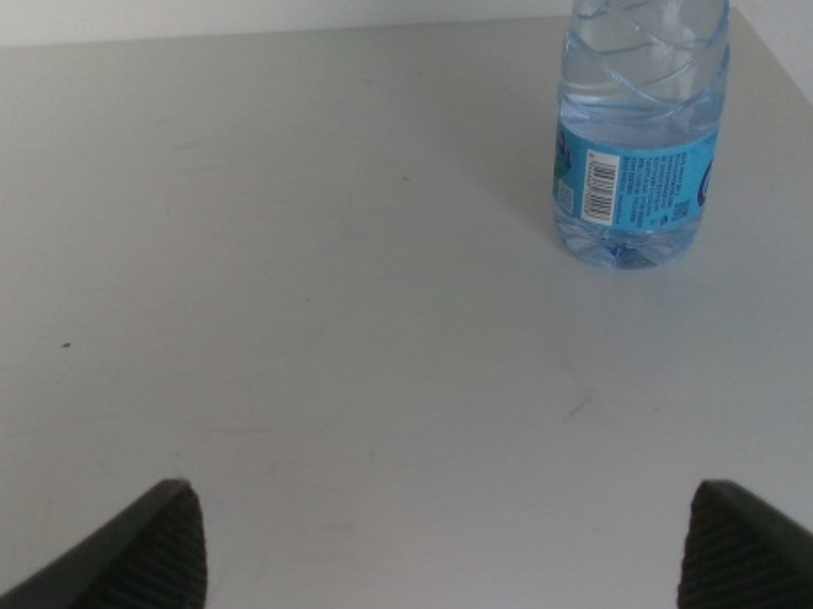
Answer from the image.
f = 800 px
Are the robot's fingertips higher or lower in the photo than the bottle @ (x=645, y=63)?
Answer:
The robot's fingertips are lower in the photo.
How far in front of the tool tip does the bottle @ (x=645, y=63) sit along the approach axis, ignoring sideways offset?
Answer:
Still 21.4 cm.
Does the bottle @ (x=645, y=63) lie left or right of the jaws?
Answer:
Right!
